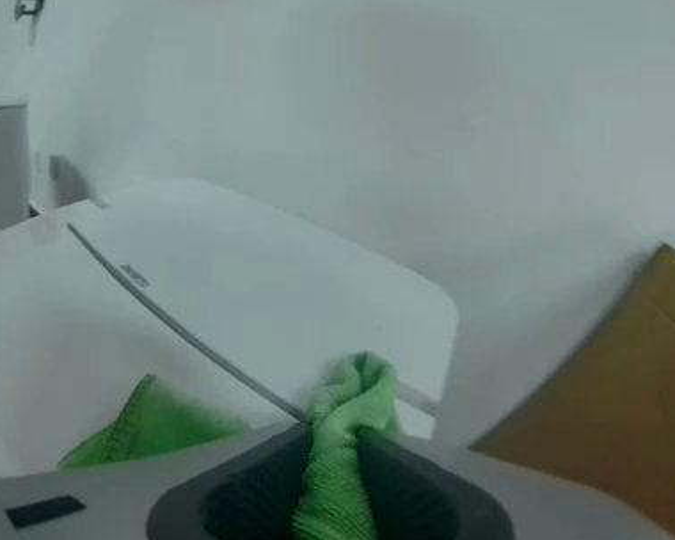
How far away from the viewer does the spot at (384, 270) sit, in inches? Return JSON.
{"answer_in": 10.0}
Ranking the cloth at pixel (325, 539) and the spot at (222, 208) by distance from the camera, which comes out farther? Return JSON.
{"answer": "spot at (222, 208)"}
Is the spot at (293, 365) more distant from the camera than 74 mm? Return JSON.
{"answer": true}
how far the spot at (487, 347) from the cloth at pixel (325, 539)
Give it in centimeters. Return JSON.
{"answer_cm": 39.6}
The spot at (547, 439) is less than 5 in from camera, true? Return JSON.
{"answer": false}
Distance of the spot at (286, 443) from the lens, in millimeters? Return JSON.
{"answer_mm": 86}
